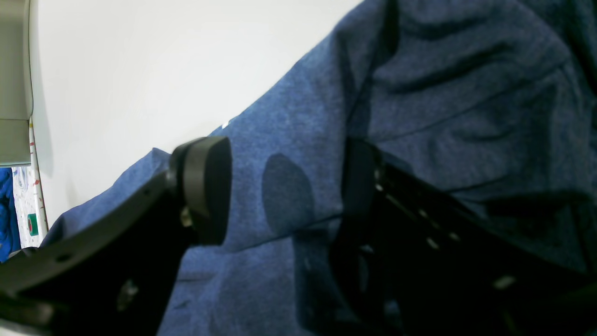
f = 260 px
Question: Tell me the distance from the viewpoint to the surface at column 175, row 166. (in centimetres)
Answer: approx. 8 centimetres

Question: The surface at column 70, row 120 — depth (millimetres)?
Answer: approx. 375 millimetres

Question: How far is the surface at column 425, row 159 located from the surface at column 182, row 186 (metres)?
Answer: approx. 0.09 metres

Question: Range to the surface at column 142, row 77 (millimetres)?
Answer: approx. 256 millimetres

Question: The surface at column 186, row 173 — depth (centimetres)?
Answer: approx. 8 centimetres

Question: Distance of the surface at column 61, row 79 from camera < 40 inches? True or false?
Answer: true

